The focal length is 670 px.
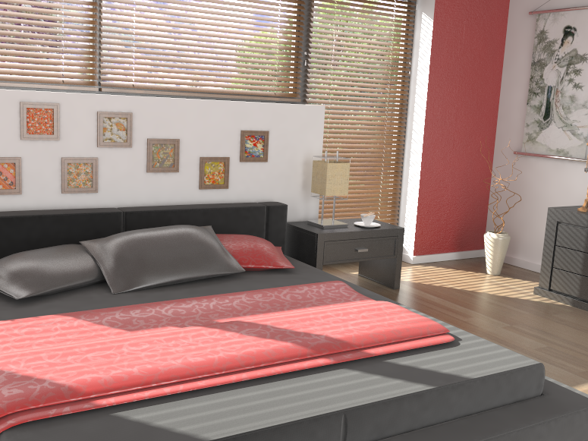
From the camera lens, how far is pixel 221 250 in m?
3.47

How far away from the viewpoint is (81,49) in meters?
3.96

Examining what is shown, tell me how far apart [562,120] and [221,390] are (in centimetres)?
390

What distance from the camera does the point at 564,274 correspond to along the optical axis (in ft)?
14.6

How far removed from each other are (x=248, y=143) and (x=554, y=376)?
2.23 m

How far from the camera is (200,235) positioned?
3454 mm

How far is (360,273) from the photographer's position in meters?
4.88

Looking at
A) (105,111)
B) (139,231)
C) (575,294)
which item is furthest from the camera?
(575,294)

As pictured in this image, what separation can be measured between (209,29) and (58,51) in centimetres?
96

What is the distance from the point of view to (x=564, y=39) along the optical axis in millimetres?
4998

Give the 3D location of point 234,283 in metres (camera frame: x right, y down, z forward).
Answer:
(-0.29, 0.31, 3.35)

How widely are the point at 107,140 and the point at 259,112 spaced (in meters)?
0.99

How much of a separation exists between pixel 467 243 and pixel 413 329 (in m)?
3.15

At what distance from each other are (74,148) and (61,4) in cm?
85

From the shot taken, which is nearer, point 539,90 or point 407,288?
point 407,288

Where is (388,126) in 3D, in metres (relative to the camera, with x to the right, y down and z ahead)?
(0.74, -0.74, 5.29)

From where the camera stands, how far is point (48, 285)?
2.93 metres

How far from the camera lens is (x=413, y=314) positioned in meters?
2.85

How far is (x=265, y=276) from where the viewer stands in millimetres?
3508

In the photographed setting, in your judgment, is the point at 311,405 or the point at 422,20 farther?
the point at 422,20

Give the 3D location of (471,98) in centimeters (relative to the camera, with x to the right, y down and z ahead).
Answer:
(141, -97, 538)

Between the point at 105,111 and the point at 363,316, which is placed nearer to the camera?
the point at 363,316

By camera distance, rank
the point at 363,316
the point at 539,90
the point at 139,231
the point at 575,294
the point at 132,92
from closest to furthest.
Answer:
the point at 363,316, the point at 139,231, the point at 132,92, the point at 575,294, the point at 539,90
